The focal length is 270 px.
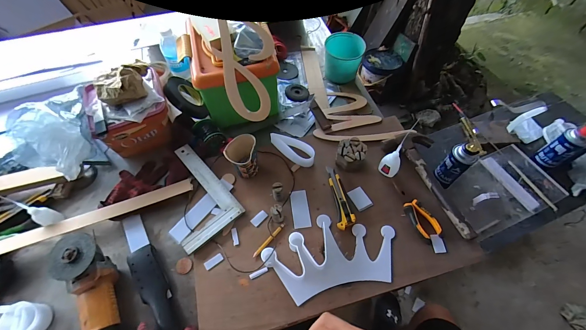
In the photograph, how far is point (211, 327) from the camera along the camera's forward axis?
495 mm

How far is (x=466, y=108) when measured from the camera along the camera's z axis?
5.099 feet

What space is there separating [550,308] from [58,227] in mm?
1833

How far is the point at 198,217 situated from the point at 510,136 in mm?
1042

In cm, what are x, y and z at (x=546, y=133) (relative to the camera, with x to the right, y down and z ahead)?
(87.7, -10.8, 91.6)

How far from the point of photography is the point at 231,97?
23.39 inches

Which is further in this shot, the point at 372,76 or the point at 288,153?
the point at 372,76

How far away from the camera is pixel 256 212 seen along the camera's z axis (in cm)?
61.6

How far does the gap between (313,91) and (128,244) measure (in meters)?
0.642

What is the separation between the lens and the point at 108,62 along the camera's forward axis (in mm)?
926

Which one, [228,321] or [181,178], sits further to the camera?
[181,178]

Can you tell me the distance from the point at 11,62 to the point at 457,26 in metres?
2.017

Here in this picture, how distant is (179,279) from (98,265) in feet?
0.497

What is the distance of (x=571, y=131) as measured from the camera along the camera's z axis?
29.18 inches

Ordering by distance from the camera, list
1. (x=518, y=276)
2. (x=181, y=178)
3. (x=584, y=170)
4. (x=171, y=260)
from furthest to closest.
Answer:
1. (x=518, y=276)
2. (x=584, y=170)
3. (x=181, y=178)
4. (x=171, y=260)

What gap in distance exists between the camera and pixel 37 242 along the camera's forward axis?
0.583 meters

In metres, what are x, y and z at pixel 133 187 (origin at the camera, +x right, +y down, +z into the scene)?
(-0.398, 0.055, 0.663)

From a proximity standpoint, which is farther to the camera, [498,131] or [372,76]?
[372,76]

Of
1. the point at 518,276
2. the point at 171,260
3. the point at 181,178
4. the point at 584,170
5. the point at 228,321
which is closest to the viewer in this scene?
the point at 228,321

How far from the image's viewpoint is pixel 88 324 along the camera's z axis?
47.3 cm

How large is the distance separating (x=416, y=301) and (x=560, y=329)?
23.59 inches

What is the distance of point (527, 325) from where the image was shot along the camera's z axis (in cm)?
112.1

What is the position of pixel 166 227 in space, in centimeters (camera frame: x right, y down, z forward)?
(-29.5, 14.6, 61.6)
